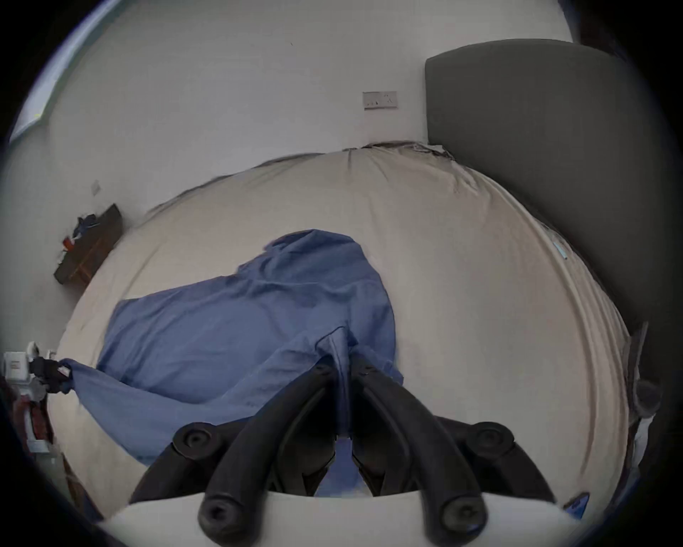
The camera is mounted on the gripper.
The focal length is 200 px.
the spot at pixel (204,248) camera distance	433 mm
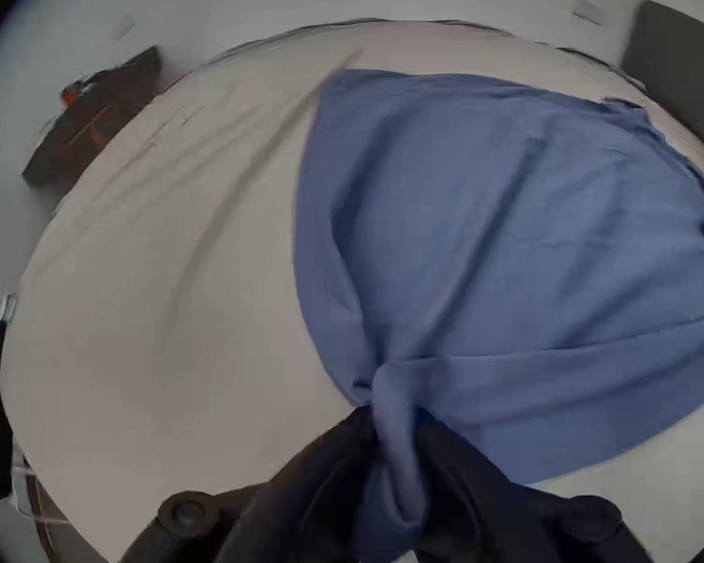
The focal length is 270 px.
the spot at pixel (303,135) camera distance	250 mm
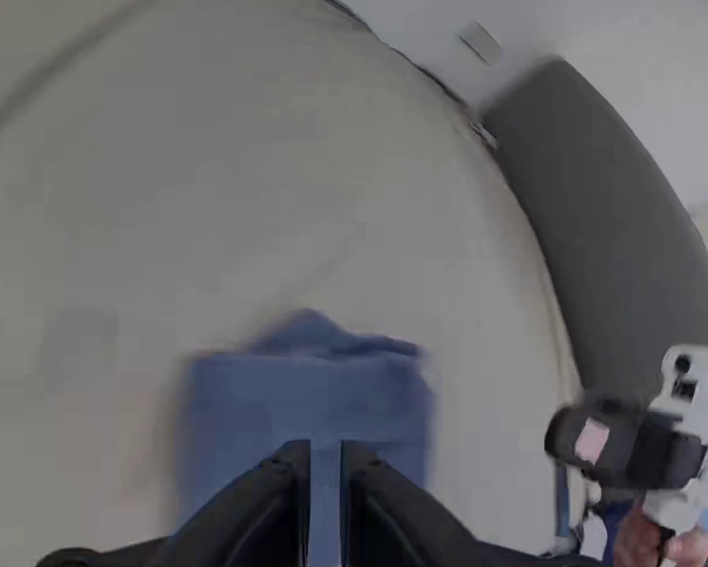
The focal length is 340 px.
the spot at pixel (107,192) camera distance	206 mm
